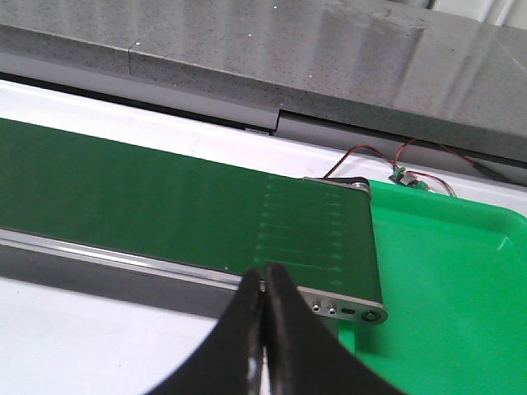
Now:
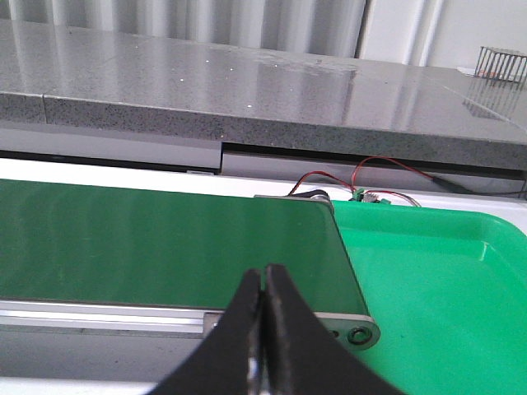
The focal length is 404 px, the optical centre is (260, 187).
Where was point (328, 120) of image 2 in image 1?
[383, 99]
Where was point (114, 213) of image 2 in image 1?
[190, 182]
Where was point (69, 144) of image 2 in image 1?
[147, 94]
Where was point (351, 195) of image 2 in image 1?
[391, 171]
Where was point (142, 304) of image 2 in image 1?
[212, 267]
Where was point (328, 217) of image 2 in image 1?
[364, 206]
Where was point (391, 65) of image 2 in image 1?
[465, 22]
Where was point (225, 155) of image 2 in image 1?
[281, 119]
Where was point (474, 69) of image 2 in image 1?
out of view
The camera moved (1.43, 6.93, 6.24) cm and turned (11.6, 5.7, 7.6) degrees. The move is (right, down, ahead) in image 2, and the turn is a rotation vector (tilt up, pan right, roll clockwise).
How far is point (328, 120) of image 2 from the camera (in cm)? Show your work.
In image 1: (383, 99)
Lens distortion: small
Corrected for the turn = (383, 99) rotated by (-11.6, -5.7, -7.6) degrees = (331, 171)
Shift in y = 171 - 120 = 51 px
Pixels from centre = 171 - 187 = -16 px
Depth = (focal length × move down - pixels from centre × move ahead) / shift = (404 × 6.93 - (-16) × 6.24) / 51 = (2799.72 - (-99.84)) / 51 = 2899.56 / 51 = 56.9 cm
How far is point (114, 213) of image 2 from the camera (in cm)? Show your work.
In image 1: (190, 182)
Lens distortion: small
Corrected for the turn = (190, 182) rotated by (-11.6, -5.7, -7.6) degrees = (151, 278)
Shift in y = 278 - 213 = 65 px
Pixels from centre = 278 - 187 = 91 px
Depth = (focal length × move down - pixels from centre × move ahead) / shift = (404 × 6.93 - 91 × 6.24) / 65 = (2799.72 - 567.84) / 65 = 2231.88 / 65 = 34.3 cm
